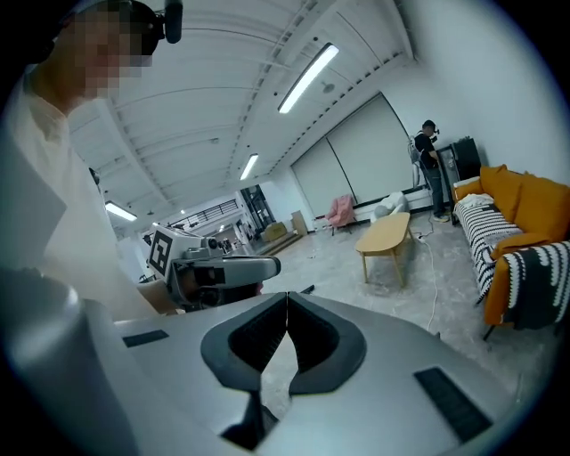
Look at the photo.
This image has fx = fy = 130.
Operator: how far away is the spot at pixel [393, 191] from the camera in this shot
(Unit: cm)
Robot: From the lens, the spot at pixel [393, 191] is about 246.5 cm away.
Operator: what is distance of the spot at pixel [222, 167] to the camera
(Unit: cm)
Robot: From the lens, the spot at pixel [222, 167] is about 312.1 cm away.
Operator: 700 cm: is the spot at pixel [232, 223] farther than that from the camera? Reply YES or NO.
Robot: NO.
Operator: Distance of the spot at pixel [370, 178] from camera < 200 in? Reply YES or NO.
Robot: YES.
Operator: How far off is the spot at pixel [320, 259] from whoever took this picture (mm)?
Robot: The camera sees the spot at pixel [320, 259] at a depth of 2471 mm.
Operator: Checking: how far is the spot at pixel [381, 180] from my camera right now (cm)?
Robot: The spot at pixel [381, 180] is at a depth of 257.4 cm.
